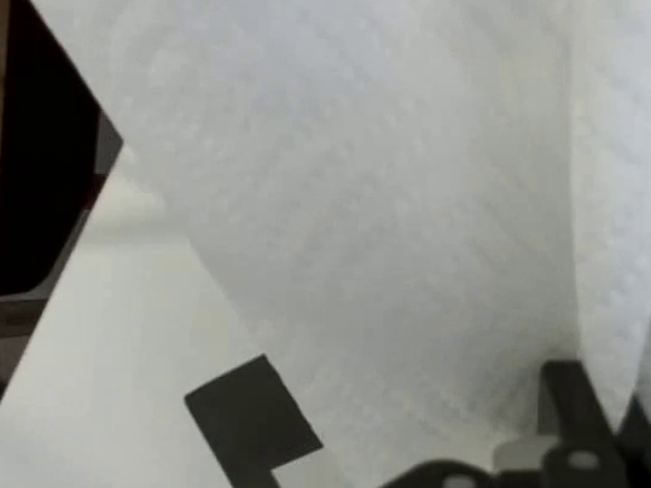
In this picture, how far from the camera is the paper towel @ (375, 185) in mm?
166mm

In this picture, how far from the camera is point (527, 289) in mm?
163mm

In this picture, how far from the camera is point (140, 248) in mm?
294mm

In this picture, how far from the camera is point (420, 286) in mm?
168mm

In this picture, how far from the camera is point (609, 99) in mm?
144mm

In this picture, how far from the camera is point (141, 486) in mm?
300mm

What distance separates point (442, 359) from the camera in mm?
172mm

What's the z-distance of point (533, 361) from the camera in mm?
167mm

